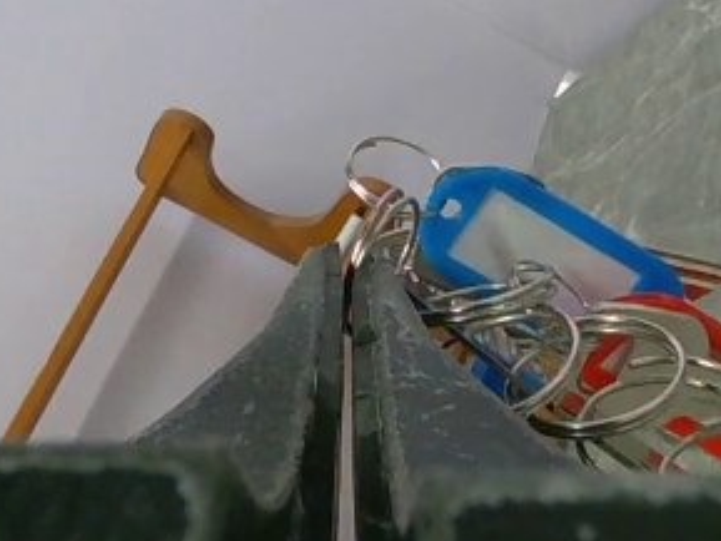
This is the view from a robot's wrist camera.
Input: What's the distance to point column 500, row 63 from the camera position? (Unit: centimeters)
Output: 94.2 centimeters
Input: What's the distance to point column 370, row 322 from the camera position? (Unit: centimeters)
Output: 11.7 centimeters
Input: What's the distance to point column 315, row 23 from the camera position? (Unit: centimeters)
Output: 87.0 centimeters
